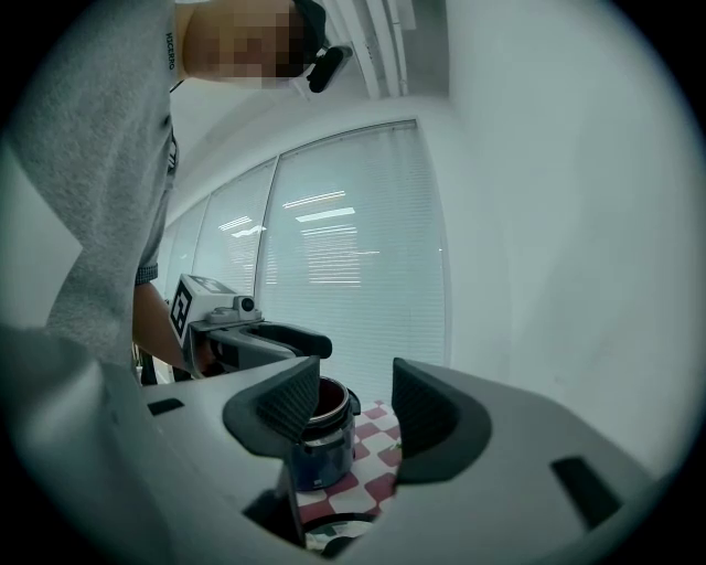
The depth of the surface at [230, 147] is 154.7cm.
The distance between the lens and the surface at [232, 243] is 113.9cm.
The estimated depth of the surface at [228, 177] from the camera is 135.9cm.
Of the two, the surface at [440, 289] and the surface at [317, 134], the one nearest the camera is the surface at [440, 289].
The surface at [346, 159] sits 92.5cm from the camera.
